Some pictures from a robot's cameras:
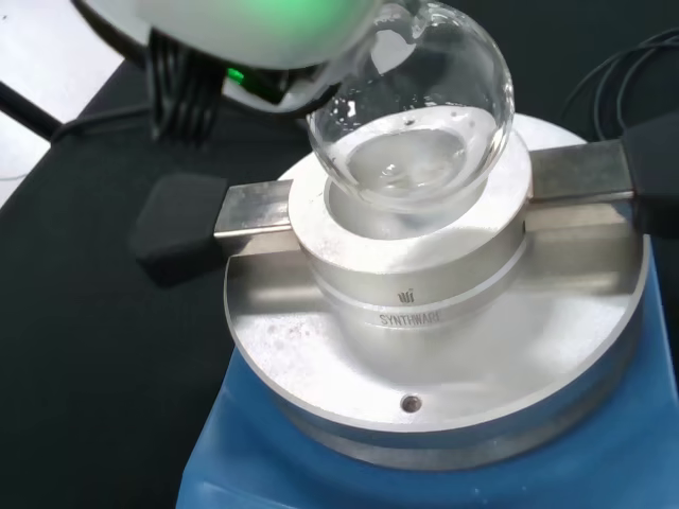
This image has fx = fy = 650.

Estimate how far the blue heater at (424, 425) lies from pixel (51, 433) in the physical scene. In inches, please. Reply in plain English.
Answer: That's roughly 9 inches.
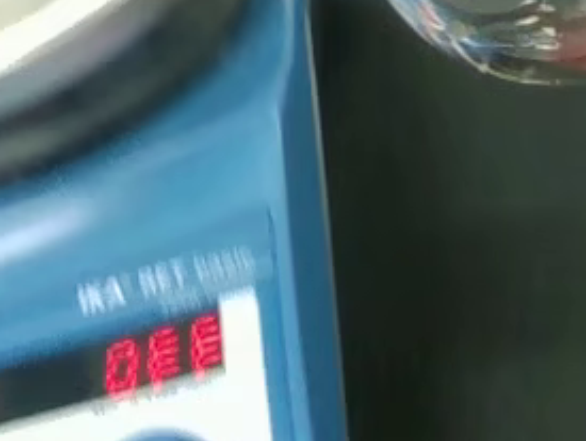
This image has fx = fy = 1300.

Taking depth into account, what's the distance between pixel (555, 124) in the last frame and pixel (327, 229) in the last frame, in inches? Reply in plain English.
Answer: Estimated: 3 inches.
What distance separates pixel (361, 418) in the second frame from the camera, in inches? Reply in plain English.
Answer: Its depth is about 12 inches.
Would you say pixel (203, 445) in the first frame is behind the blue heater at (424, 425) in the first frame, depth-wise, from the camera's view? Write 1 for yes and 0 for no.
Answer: 1
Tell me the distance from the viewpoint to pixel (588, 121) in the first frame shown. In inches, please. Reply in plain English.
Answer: 15 inches or so.
